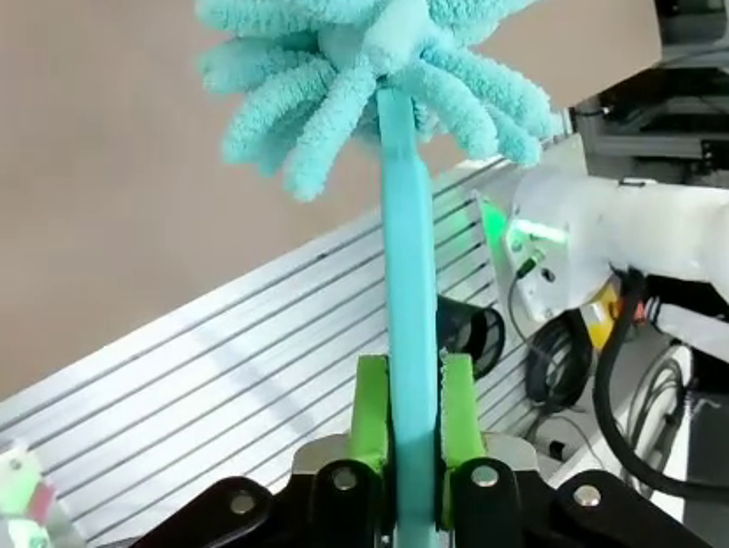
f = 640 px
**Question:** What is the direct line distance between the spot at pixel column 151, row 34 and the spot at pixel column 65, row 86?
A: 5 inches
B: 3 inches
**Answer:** B

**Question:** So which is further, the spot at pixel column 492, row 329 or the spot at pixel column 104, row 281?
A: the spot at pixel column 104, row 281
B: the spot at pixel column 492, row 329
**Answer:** B

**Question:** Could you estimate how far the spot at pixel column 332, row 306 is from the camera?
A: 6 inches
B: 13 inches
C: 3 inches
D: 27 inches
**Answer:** D

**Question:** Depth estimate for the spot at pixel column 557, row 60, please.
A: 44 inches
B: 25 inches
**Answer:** B

